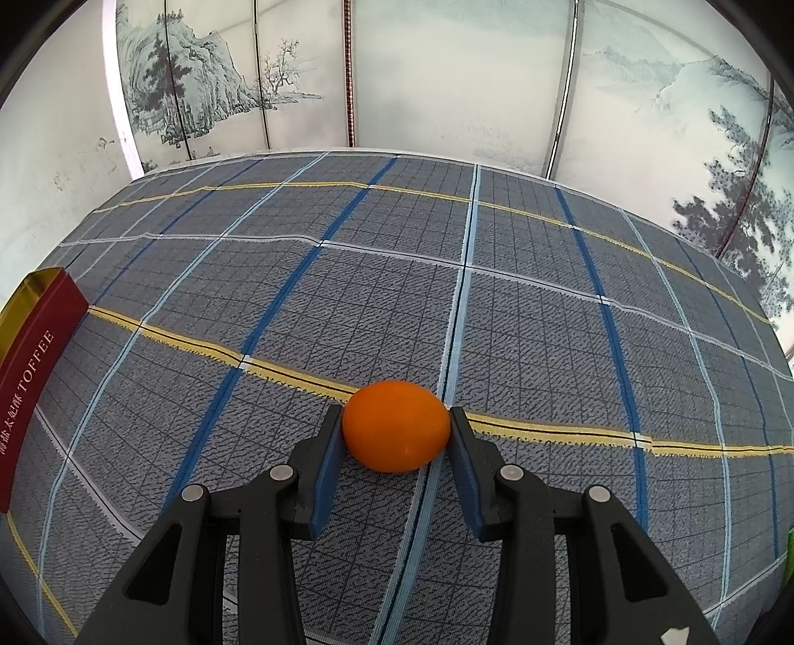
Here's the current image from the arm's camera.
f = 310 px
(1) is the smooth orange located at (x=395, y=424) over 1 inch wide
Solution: yes
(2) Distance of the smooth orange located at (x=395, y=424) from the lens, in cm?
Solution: around 9.8 centimetres
